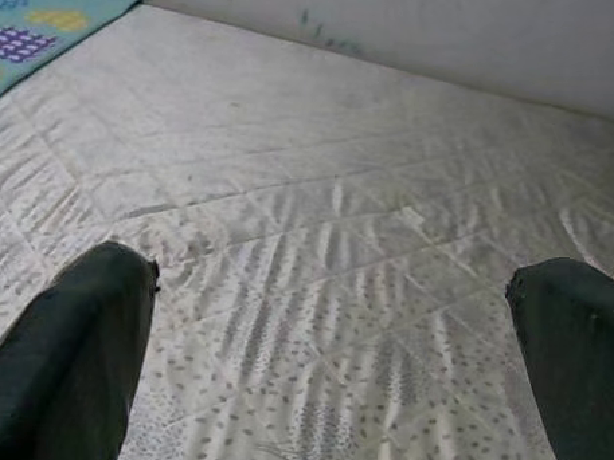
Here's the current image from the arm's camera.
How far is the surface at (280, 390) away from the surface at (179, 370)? 9.3 cm
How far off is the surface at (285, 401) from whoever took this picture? 48.7 cm
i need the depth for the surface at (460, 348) 59.5 cm
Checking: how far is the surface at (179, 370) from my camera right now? 48.7 cm
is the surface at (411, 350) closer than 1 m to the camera yes
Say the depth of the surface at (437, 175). 90.7 cm
